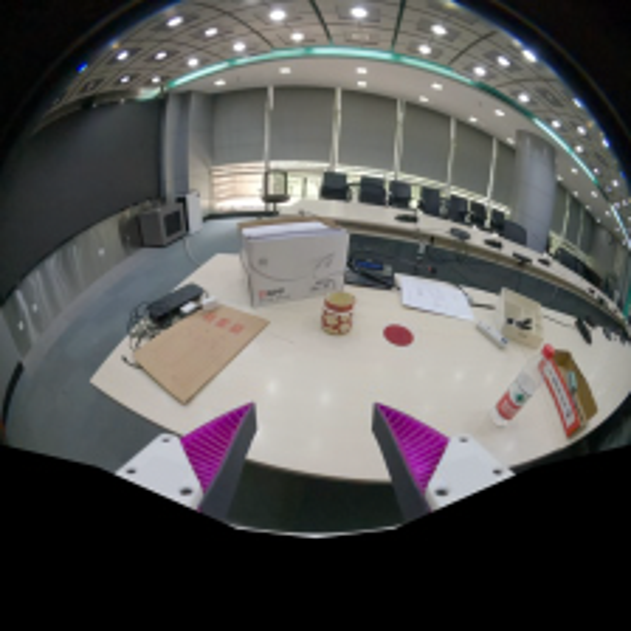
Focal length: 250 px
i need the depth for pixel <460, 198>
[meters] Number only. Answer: 4.268
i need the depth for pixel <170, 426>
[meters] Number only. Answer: 0.387
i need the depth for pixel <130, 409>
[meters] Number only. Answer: 0.397
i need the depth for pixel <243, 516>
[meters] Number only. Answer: 0.764
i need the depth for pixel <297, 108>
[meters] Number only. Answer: 3.525
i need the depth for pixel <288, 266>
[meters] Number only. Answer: 0.703
